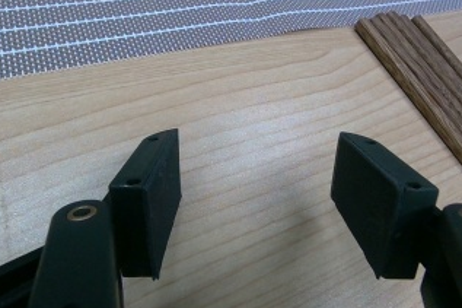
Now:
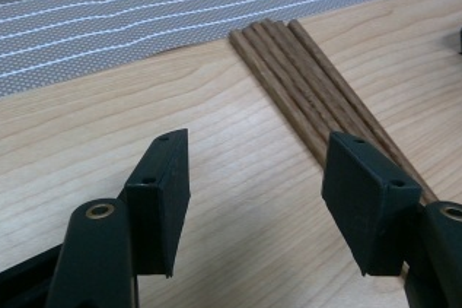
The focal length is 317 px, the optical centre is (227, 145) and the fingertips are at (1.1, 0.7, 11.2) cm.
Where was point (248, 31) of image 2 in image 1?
[376, 21]
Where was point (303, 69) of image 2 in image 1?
[436, 65]
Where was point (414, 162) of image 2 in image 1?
out of view
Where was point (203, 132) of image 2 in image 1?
[341, 117]
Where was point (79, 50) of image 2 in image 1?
[204, 19]
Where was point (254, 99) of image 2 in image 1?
[387, 91]
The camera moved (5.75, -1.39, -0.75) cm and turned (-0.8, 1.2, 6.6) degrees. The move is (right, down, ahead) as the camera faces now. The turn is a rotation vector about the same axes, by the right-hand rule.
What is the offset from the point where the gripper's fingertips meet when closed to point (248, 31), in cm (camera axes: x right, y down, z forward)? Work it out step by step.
In image 1: (376, 21)
Lens distortion: small
With the camera's turn undone = (376, 21) rotated by (0.8, -1.2, -6.6) degrees = (353, 1)
Shift in x = 353 − 248 = 105 px
Pixels from centre = 353 − 227 = 126 px
Depth = (focal length × move right − pixels from centre × move ahead) / shift = (317 × 5.75 − 126 × (-0.75)) / 105 = (1822.75 − (-94.5)) / 105 = 1917.25 / 105 = 18.3 cm
Right of the camera = (x − centre x) × depth / focal length = (248 − 227) × 18.3 / 317 = 1.2 cm
Down from the camera = (y − centre y) × depth / focal length = (31 − 145) × 18.3 / 317 = -6.6 cm
Offset = (right, down, depth) − fingertips = (1.2, -6.6, 18.3) − (1.1, 0.7, 11.2) = (0.1, -7.3, 7.1) cm
Between the fingers? no
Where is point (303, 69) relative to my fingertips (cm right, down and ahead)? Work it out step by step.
In image 1: (436, 65)
Lens distortion: small
With the camera's turn undone = (436, 65) rotated by (0.8, -1.2, -6.6) degrees = (417, 38)
Shift in x = 417 − 303 = 114 px
Pixels from centre = 417 − 227 = 190 px
Depth = (focal length × move right − pixels from centre × move ahead) / shift = (317 × 5.75 − 190 × (-0.75)) / 114 = (1822.75 − (-142.5)) / 114 = 1965.25 / 114 = 17.2 cm
Right of the camera = (x − centre x) × depth / focal length = (303 − 227) × 17.2 / 317 = 4.1 cm
Down from the camera = (y − centre y) × depth / focal length = (69 − 145) × 17.2 / 317 = -4.1 cm
Offset = (right, down, depth) − fingertips = (4.1, -4.1, 17.2) − (1.1, 0.7, 11.2) = (3.0, -4.8, 6.0) cm
Between the fingers? no
